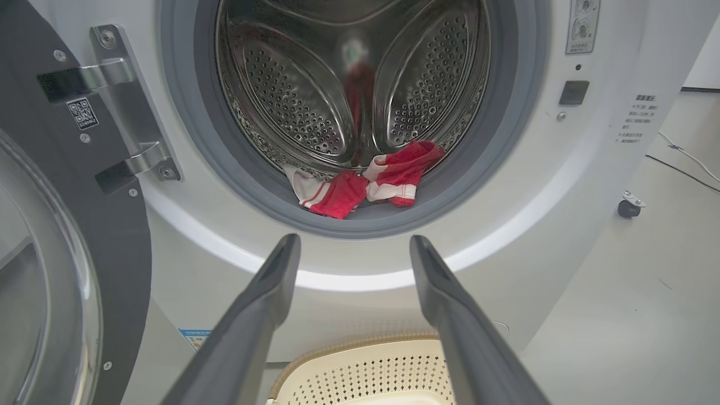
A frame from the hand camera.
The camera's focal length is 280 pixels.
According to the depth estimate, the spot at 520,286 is 14 inches from the camera.
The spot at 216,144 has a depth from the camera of 10 inches.
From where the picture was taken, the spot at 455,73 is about 21 inches away.
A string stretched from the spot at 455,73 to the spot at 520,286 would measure 16 inches.
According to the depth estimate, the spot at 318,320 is 16 inches from the camera.
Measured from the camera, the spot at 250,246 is 13 inches away.
